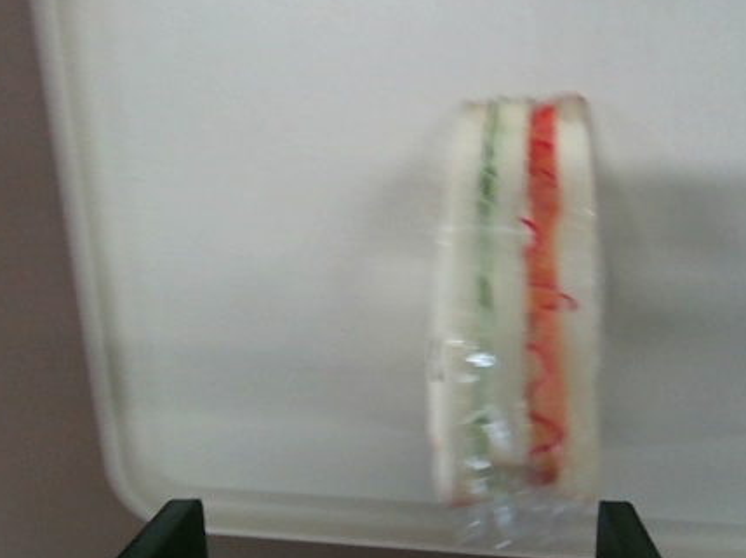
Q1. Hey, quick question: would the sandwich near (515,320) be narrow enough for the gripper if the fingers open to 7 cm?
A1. yes

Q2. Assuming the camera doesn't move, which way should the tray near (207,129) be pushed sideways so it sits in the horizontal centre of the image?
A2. right

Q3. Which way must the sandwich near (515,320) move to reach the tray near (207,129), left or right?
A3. left

